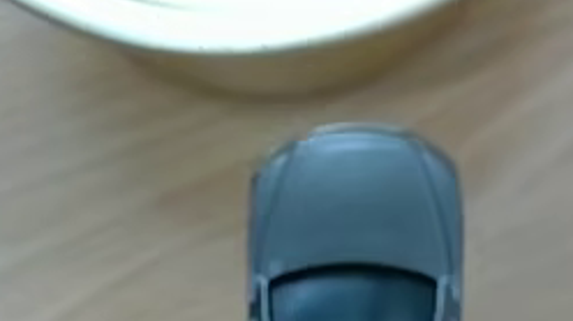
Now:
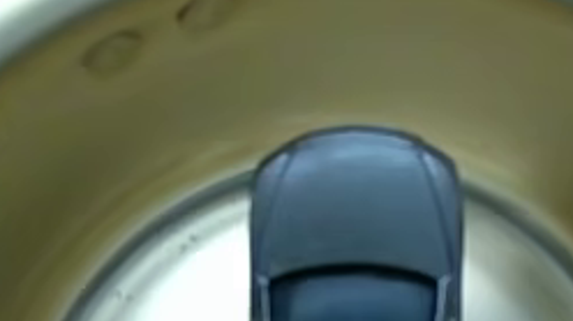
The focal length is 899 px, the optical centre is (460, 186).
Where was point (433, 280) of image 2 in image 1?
on the gripper
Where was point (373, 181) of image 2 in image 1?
moved
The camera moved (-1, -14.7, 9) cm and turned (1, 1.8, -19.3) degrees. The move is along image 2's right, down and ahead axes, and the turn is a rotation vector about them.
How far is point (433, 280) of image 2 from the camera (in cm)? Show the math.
Match in image 1: it moves with the camera, so can't triangulate
Depth by eye ≈ 10.7 cm
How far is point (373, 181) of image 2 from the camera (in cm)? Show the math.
Match in image 1: it moved, so can't triangulate
Depth by eye ≈ 10.9 cm
